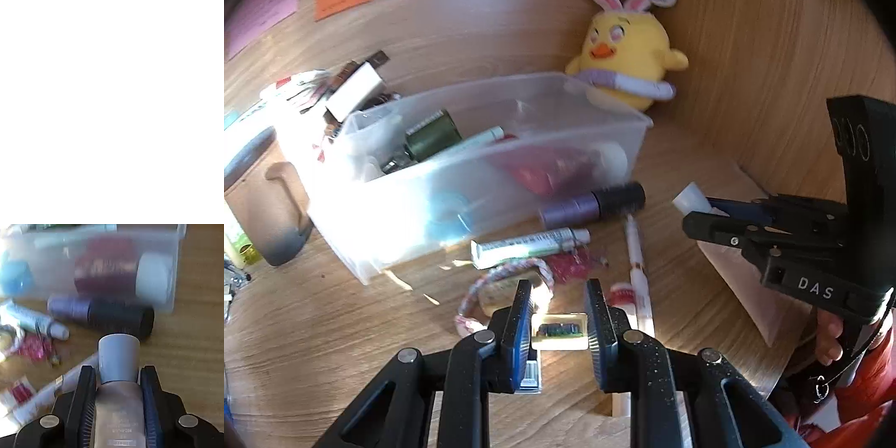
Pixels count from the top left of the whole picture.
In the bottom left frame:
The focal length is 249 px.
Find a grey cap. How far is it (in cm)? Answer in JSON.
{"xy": [118, 359], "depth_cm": 11.3}
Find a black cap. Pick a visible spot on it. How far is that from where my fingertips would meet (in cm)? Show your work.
Where the fingertips would meet: pixel (117, 382), depth ≈ 12.9 cm
Black cap: pixel (104, 312), depth ≈ 17.7 cm
Forward = object depth - fingertip depth = 17.7 - 12.9 = 4.8 cm
Right of the fingertips ≈ -0.9 cm
Down from the fingertips ≈ -3.7 cm
Distance = √(forward² + right² + down²) = √(4.8² + (-0.9)² + (-3.7)²) = 6.1 cm
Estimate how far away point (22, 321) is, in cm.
20.0
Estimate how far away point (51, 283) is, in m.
0.21
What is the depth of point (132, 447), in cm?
9.0
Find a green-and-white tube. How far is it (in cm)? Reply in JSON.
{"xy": [31, 320], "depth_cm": 19.7}
